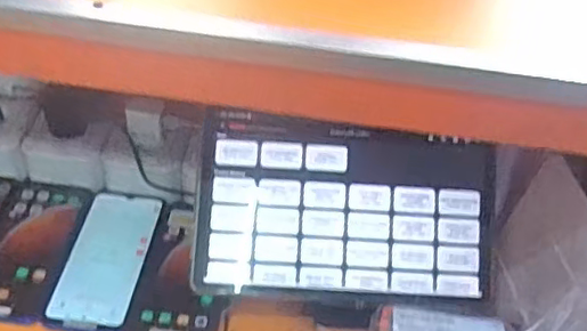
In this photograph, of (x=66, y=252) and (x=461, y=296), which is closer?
(x=461, y=296)

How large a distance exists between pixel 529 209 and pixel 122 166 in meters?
0.39

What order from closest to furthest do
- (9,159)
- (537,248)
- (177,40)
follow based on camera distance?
(537,248), (9,159), (177,40)

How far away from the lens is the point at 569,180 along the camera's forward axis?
0.52 meters

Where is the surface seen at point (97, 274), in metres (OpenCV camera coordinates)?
(-0.178, 0.099, 0.614)

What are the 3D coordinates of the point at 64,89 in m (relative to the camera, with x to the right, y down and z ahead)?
(-0.232, -0.076, 0.688)

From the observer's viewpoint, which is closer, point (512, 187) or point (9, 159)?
point (512, 187)

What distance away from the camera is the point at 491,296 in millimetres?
566

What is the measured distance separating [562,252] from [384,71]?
0.30 m

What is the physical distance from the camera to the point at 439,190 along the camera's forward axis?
584 mm

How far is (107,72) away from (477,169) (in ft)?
1.74

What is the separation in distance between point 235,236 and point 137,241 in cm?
12.5

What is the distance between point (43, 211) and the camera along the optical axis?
0.67 meters

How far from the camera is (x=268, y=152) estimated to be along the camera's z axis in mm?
585

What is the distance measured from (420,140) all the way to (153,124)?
260 millimetres

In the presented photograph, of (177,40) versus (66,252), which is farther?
(177,40)

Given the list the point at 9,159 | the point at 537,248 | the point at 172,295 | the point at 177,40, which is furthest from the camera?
the point at 177,40

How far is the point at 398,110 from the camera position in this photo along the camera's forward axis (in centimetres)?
77.3

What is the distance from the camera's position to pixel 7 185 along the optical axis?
69.1cm

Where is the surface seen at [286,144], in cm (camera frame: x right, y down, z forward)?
(-0.6, -1.8, 58.7)

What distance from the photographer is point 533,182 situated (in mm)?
549

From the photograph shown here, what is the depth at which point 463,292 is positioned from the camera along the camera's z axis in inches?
22.53

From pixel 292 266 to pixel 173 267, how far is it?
12.0cm
